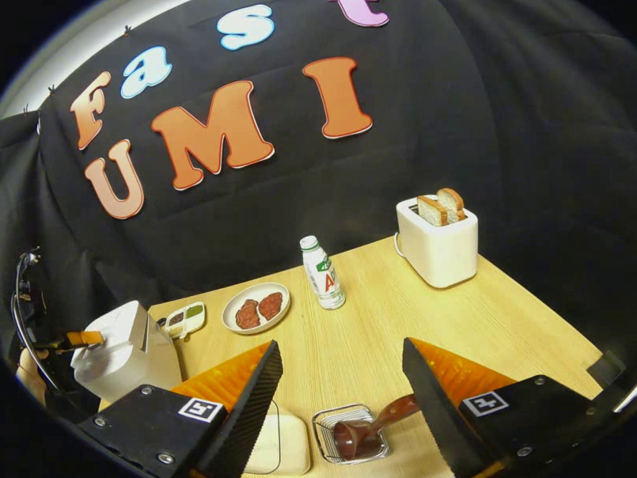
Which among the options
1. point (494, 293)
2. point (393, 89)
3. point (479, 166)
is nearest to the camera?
point (494, 293)

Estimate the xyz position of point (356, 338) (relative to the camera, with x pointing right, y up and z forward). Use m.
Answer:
(0.071, -0.221, 0.458)

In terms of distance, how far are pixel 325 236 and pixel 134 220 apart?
72.8 cm

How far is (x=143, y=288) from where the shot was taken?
0.956 metres

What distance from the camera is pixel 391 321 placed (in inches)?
18.35

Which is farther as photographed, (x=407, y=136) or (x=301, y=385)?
(x=407, y=136)

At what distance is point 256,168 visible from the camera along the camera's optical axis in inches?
29.26

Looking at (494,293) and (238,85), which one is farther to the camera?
(238,85)

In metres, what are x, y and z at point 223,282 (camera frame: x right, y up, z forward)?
(-0.368, -0.193, 0.922)

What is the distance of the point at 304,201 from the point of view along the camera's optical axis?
805 millimetres

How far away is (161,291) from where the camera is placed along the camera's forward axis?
0.945 meters

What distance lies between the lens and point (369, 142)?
2.394 ft

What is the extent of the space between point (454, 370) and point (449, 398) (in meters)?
0.026

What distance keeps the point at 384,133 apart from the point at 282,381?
796mm

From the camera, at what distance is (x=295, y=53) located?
57.5cm

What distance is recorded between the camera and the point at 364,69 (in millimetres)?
611

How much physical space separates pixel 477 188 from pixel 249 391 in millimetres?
931

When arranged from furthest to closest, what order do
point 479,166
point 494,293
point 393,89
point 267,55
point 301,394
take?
point 479,166
point 393,89
point 267,55
point 494,293
point 301,394

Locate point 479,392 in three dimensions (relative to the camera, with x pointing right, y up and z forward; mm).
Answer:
(66, -75, 71)

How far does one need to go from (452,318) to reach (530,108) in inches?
27.71

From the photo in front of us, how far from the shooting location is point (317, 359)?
0.433 metres

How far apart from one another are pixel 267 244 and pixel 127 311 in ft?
1.722

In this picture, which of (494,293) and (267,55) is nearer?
(494,293)
